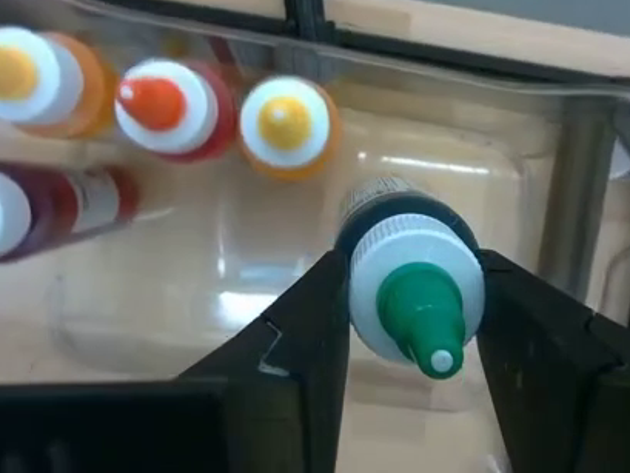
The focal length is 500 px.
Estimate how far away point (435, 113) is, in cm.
25.4
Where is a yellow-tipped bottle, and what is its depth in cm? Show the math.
Position in the image: (39, 79)
Endpoints: (17, 127), (31, 31)
Size in pixels = sqrt((31 - 17)**2 + (127 - 31)**2) = 97 px
Real size ~ 2.8 cm
Distance = focal length * real size / size in pixels = 500 * 2.8 / 97 = 14.4 cm
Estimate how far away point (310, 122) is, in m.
0.148
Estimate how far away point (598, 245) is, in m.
0.263
